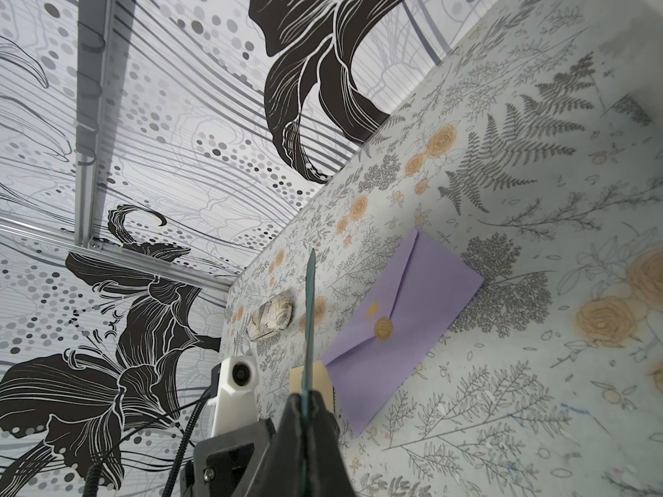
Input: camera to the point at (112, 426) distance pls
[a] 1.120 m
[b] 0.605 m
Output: b
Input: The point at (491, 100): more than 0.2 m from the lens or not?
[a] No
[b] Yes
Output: b
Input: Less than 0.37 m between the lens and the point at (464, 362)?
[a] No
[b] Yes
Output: b
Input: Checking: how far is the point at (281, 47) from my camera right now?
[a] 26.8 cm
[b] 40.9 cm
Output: b
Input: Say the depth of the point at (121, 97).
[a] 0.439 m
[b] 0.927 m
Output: a
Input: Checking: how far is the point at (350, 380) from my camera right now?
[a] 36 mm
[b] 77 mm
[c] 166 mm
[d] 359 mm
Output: d
